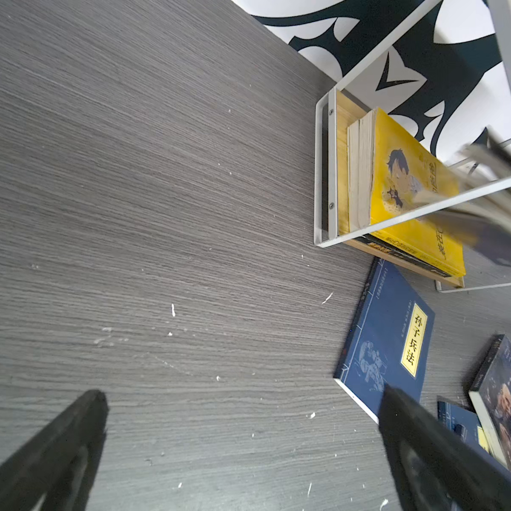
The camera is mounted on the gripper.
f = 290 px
the book at pixel (385, 350) distance from viewpoint ... 35.9 centimeters
the yellow cartoon-cover paperback at pixel (408, 171) L/R of the gripper ... Right
the yellow cartoon-cover paperback at pixel (408, 171) approach depth from the jaw tips ... 28.8 centimeters
tool-frame up/down offset to the yellow cartoon-cover paperback at pixel (408, 171) ... Up: 0.6 centimeters
the book at pixel (385, 350) side relative to gripper (left/right) ... Right
